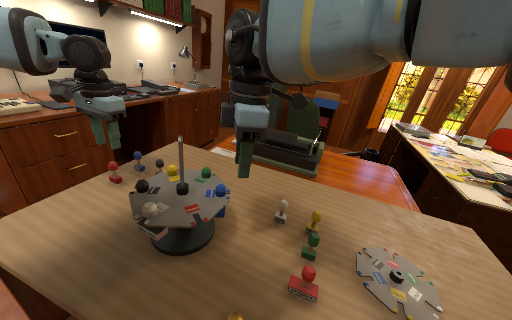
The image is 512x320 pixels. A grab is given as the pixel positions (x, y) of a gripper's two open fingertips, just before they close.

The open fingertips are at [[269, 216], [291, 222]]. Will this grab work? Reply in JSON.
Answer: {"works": false, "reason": "misses"}

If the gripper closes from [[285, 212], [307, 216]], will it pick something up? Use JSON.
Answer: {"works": false, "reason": "finger_hits_object"}

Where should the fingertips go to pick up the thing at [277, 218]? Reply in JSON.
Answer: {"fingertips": [[270, 205], [293, 217]]}

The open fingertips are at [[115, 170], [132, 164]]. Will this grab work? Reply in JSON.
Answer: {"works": false, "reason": "finger_hits_object"}

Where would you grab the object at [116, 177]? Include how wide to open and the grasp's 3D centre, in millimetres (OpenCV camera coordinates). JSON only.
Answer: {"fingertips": [[106, 177], [121, 167]], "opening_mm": 62, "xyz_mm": [-404, 35, 569]}

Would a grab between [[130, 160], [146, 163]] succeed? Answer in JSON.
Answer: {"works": true}

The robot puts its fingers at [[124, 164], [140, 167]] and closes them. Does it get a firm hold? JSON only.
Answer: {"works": false, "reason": "misses"}

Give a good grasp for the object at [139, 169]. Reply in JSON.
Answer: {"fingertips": [[126, 164], [149, 158]]}

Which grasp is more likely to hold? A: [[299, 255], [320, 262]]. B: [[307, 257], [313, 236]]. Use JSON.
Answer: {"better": "B", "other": "misses"}

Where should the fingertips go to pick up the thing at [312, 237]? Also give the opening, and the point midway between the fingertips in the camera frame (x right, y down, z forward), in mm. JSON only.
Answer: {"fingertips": [[300, 236], [324, 257]], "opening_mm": 62, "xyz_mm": [119, 185, 424]}

